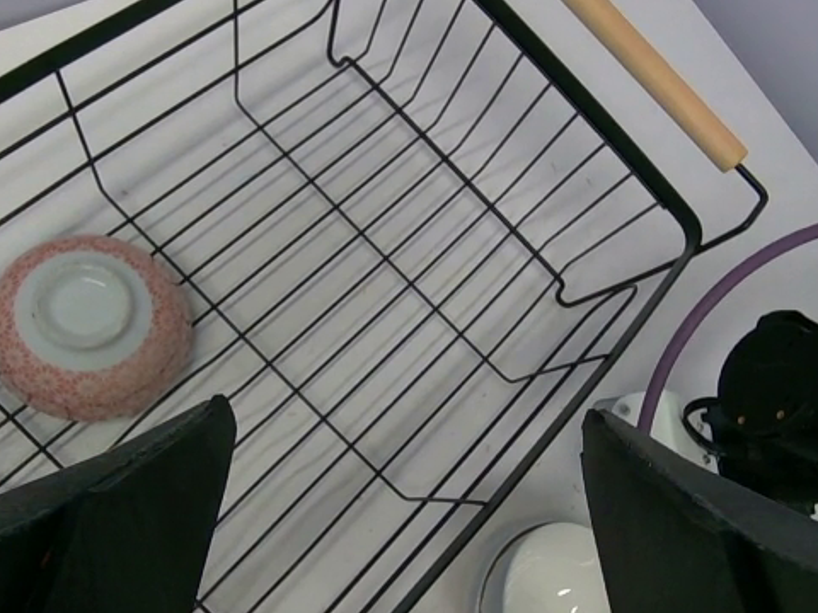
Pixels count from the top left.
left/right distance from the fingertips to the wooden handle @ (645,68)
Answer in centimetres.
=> For the wooden handle @ (645,68): 12.6 centimetres to the right.
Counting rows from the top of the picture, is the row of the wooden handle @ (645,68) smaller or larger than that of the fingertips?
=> The row number is smaller for the wooden handle @ (645,68).
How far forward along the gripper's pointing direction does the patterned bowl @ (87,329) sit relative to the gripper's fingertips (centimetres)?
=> Close to 15.1 centimetres.
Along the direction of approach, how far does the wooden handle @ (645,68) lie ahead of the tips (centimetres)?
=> Looks like 28.8 centimetres.
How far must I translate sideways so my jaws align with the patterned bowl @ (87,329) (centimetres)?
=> About 18.4 centimetres to the left.
